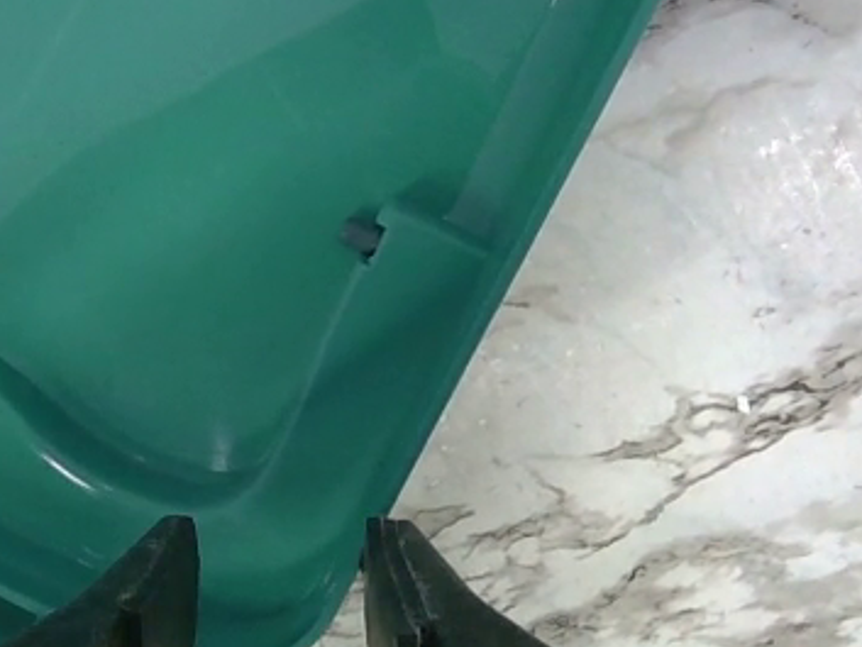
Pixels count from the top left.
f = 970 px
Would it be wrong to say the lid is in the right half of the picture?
yes

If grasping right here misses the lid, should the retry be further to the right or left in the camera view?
left

